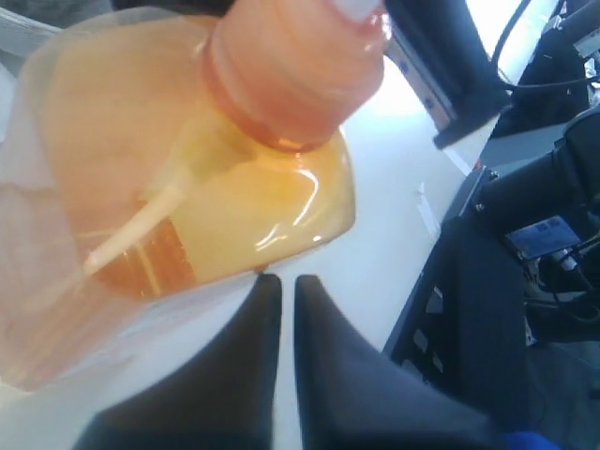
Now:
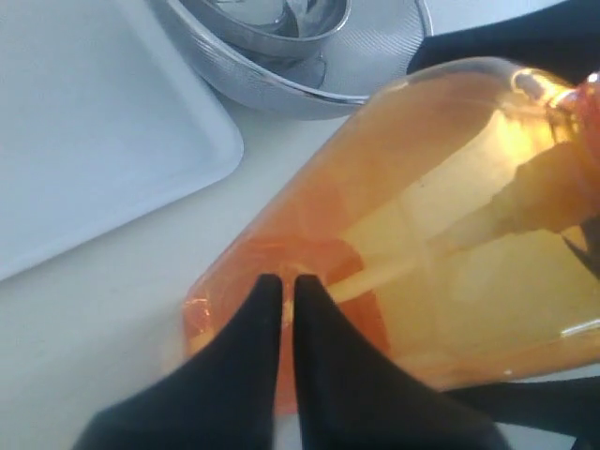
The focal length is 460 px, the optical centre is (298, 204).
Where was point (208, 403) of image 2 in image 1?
on the gripper
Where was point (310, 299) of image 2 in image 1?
on the gripper
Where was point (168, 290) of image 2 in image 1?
out of view
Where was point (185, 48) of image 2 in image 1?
out of view
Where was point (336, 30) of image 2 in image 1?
out of view
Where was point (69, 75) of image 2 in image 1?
out of view
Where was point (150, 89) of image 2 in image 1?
out of view
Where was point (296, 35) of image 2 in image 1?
out of view
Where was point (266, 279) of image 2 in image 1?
on the gripper
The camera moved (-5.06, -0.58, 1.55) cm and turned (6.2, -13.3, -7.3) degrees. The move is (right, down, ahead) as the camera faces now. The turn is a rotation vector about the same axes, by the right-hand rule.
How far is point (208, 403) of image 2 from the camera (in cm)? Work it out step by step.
In image 1: it moves with the camera, so can't triangulate
Depth ~ 6.0 cm
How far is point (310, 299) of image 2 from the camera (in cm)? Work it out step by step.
In image 1: it moves with the camera, so can't triangulate
Depth ~ 9.8 cm
